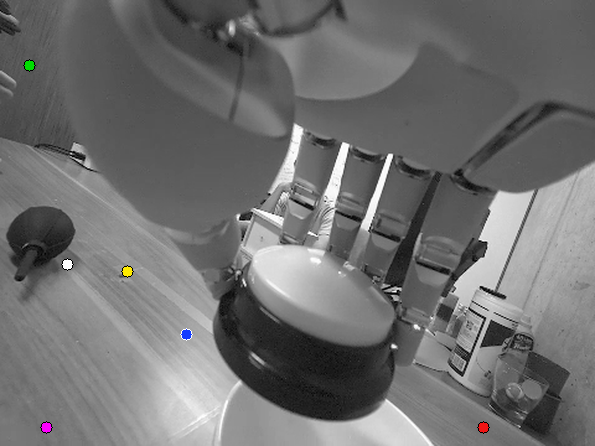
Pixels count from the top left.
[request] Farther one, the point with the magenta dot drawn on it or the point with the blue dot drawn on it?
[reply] the point with the blue dot drawn on it
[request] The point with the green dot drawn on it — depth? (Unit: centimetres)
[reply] 169.1 centimetres
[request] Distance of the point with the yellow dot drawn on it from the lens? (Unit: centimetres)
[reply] 38.4 centimetres
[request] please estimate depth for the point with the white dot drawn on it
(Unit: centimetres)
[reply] 34.3 centimetres
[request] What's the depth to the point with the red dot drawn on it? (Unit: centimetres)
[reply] 34.0 centimetres
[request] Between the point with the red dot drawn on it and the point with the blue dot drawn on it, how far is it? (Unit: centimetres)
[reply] 38.3 centimetres
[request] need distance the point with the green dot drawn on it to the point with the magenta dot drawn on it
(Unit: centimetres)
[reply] 226.6 centimetres
